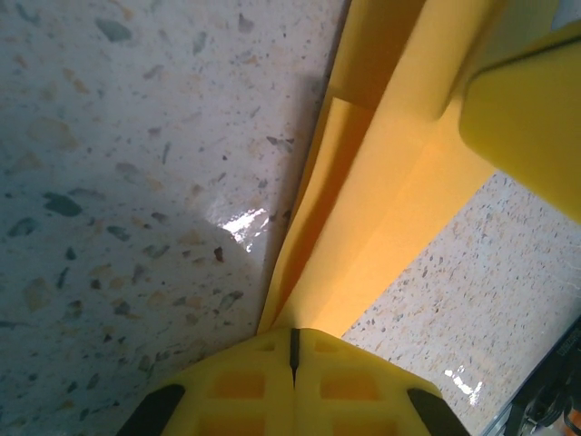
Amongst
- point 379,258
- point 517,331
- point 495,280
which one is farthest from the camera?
point 517,331

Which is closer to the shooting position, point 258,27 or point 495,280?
point 258,27

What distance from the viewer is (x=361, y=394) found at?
2.78 inches

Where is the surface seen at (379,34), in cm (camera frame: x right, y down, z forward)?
(1.9, -3.9, 7.5)

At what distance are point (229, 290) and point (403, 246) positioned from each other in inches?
2.34

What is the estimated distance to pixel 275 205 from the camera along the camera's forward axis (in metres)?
0.077

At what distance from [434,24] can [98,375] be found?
0.103m

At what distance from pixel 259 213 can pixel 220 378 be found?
0.033 metres

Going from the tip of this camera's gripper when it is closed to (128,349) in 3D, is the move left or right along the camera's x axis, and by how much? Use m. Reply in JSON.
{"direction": "left", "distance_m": 0.032}

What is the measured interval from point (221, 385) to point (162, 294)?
0.021 meters

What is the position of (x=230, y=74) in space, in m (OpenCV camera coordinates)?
(-0.011, -0.025, 0.062)

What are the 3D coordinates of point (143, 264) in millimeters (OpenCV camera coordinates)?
(-26, 9, 64)

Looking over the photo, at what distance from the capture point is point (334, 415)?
56mm

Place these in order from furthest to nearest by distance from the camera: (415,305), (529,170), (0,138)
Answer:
(415,305) > (529,170) > (0,138)

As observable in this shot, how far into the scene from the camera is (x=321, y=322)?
0.323ft

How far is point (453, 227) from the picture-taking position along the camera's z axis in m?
0.131

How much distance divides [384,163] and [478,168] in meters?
0.054

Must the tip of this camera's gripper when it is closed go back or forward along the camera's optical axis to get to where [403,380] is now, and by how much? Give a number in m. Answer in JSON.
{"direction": "back", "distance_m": 0.028}

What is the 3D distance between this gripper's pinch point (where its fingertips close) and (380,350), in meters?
0.049

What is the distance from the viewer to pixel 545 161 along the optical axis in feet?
0.212

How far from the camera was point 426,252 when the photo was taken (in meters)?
0.124

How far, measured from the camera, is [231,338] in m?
0.082

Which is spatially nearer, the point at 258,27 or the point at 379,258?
the point at 258,27

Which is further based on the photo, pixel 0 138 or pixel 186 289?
pixel 186 289

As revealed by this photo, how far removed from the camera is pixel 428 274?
131 millimetres

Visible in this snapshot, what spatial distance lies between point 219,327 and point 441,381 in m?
0.147

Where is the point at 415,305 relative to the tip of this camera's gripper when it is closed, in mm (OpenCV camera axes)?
(46, -1, 40)
